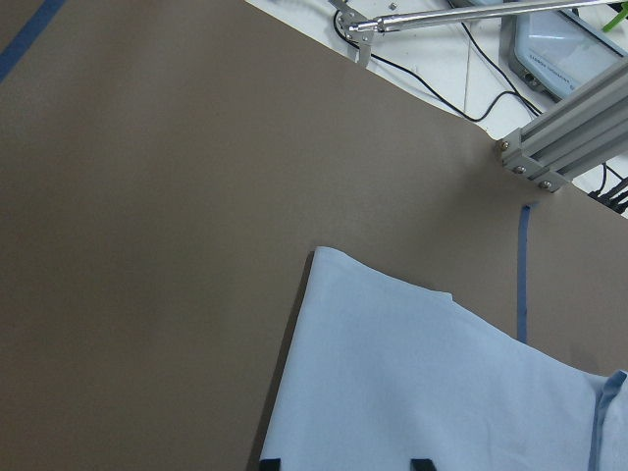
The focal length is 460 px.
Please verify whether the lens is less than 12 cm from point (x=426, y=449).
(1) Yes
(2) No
2
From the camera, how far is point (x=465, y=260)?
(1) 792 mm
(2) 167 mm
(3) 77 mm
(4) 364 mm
4
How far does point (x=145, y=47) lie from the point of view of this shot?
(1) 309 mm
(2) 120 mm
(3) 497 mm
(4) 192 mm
1
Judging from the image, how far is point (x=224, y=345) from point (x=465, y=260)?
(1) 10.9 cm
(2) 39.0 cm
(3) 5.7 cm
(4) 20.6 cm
4
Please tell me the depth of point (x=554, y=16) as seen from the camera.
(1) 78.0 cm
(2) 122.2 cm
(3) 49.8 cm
1
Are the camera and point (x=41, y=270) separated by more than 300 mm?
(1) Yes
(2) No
2
